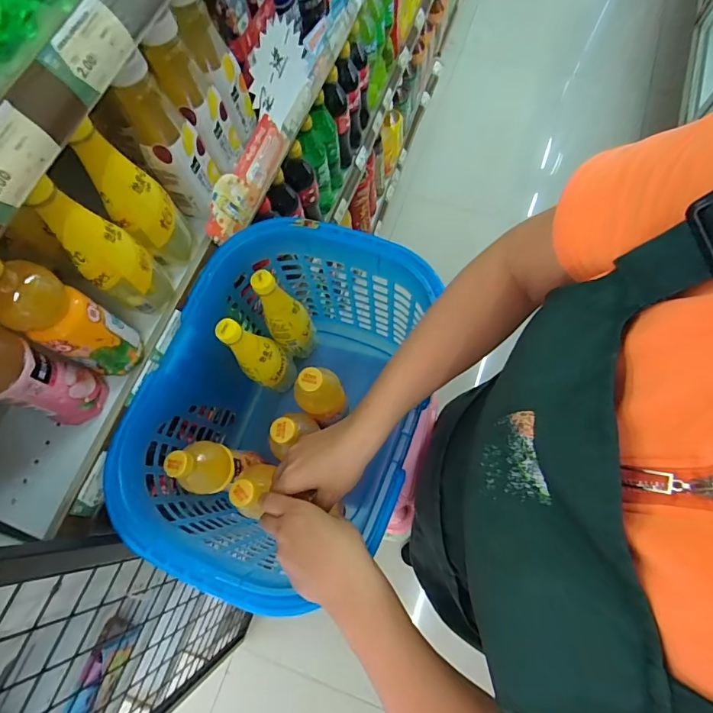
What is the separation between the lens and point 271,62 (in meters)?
0.581

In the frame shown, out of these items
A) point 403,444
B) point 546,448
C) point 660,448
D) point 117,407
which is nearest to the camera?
point 660,448

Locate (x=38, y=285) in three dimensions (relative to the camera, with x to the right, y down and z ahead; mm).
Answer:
(-272, -61, 372)

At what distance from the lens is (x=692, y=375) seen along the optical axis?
198 mm

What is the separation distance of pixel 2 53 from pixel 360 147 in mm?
855

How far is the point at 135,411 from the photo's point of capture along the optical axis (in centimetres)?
49.3

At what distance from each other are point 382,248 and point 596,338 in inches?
12.17

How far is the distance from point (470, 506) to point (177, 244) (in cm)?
44.8

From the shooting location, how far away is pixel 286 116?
629mm

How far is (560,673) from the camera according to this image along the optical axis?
0.689 feet

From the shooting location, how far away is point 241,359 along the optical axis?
58.9cm

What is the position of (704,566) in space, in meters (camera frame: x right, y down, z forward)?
(0.140, 0.084, 0.174)

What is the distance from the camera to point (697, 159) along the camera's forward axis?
23.7cm

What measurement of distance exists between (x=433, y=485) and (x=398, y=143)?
4.239 feet

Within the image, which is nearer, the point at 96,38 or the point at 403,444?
the point at 96,38

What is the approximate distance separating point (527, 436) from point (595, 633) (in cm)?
10.1

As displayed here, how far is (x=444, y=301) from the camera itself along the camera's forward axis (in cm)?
39.9

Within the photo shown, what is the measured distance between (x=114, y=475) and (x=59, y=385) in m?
0.109

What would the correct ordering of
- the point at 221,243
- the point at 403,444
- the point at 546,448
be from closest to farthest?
the point at 546,448, the point at 403,444, the point at 221,243

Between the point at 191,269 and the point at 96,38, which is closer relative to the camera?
the point at 96,38

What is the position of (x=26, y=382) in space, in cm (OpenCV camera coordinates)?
(-29.6, 2.4, 39.0)

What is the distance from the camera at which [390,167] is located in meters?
1.475
